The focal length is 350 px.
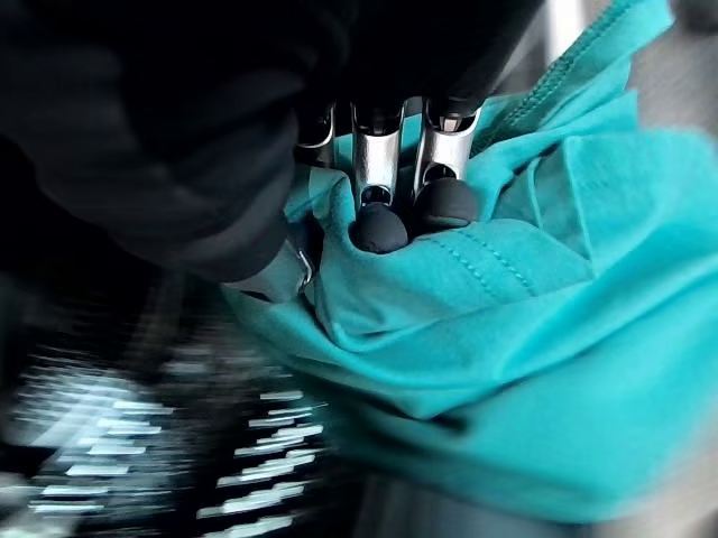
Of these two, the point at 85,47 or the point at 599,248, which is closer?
the point at 85,47

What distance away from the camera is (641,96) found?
142 millimetres

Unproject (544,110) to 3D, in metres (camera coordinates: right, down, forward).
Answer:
(0.065, -0.056, 0.113)

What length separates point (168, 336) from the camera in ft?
0.403

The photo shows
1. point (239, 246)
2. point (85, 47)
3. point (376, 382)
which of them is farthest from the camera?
point (376, 382)

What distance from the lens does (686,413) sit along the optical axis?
0.376 ft

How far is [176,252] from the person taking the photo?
0.070 m

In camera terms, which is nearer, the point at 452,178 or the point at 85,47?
the point at 85,47

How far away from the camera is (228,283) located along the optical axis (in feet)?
0.283

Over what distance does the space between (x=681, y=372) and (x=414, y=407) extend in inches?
3.51

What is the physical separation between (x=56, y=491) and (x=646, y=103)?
10.09 inches

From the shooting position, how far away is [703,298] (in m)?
0.117

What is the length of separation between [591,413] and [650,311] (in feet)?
0.125

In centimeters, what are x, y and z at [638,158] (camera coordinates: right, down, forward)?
(9.1, -3.9, 10.8)

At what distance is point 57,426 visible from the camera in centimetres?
11.2

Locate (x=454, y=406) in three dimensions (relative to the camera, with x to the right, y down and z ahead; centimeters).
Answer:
(3.5, 3.8, 11.1)

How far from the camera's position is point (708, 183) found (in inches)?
4.36

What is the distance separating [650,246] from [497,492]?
93mm

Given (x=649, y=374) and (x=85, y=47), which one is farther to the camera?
(x=649, y=374)

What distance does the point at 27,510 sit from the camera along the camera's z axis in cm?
10.6

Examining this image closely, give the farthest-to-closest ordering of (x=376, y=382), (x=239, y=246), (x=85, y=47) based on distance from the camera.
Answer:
(x=376, y=382) > (x=239, y=246) > (x=85, y=47)

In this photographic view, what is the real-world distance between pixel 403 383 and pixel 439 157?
0.211ft

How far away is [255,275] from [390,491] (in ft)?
0.292
